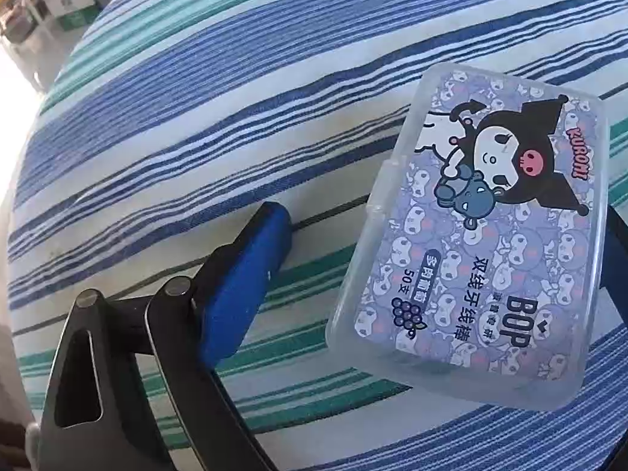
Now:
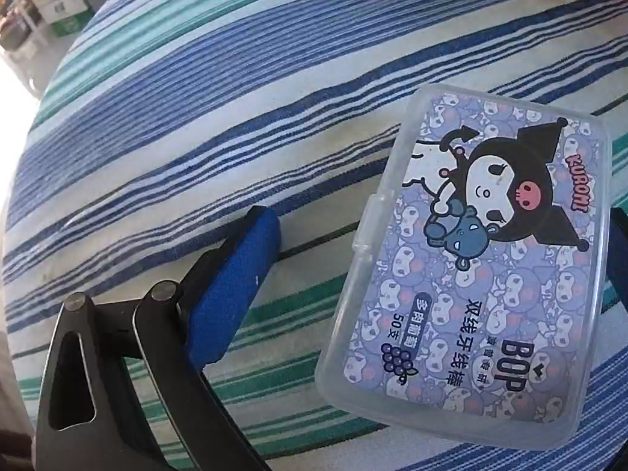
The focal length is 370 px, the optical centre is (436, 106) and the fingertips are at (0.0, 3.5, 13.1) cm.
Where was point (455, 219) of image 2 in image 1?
[463, 182]
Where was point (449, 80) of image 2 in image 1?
[457, 63]
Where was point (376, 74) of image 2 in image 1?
[388, 60]
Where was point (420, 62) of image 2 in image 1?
[430, 49]
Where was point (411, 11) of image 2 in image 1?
[421, 3]
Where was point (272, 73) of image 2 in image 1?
[287, 57]
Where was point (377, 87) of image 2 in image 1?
[389, 71]
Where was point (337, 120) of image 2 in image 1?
[350, 101]
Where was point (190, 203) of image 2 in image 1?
[205, 177]
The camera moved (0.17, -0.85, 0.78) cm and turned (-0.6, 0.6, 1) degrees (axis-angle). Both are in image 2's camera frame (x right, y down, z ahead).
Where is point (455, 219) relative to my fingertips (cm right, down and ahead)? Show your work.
Match in image 1: (463, 182)
Lens distortion: small
Without the rotation = (463, 182) rotated by (0.6, -0.6, -1) degrees = (460, 177)
Disparity in y = 177 - 219 = -42 px
Pixels from centre = 177 - 106 = 71 px
Depth = (focal length * move down - pixels from centre * move ahead) / disparity = (370 * (-0.85) - 71 * 0.78) / (-42) = (-314.5 - 55.38) / (-42) = -369.88 / (-42) = 8.8 cm
Right of the camera = (x - centre x) * depth / focal length = (455 - 436) * 8.8 / 370 = 0.5 cm
Down from the camera = (y - centre y) * depth / focal length = (219 - 106) * 8.8 / 370 = 2.7 cm
From the fingertips = (right, down, depth) - fingertips = (0.5, 2.7, 8.8) - (0.0, 3.5, 13.1) = (0.5, -0.8, -4.3) cm
Would the fingertips close on that exact spot? maybe
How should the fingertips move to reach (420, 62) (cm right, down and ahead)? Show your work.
Match in image 1: (430, 49)
Lens distortion: small
Without the rotation = (430, 49) rotated by (0.6, -0.6, -1) degrees = (425, 45)
Disparity in y = 45 - 62 = -17 px
Pixels from centre = 45 - 106 = -61 px
Depth = (focal length * move down - pixels from centre * move ahead) / disparity = (370 * (-0.85) - (-61) * 0.78) / (-17) = (-314.5 - (-47.58)) / (-17) = -266.92 / (-17) = 15.7 cm
Right of the camera = (x - centre x) * depth / focal length = (420 - 436) * 15.7 / 370 = -0.7 cm
Down from the camera = (y - centre y) * depth / focal length = (62 - 106) * 15.7 / 370 = -1.9 cm
From the fingertips = (right, down, depth) - fingertips = (-0.7, -1.9, 15.7) - (0.0, 3.5, 13.1) = (-0.7, -5.4, 2.6) cm
Would the fingertips close on that exact spot? no
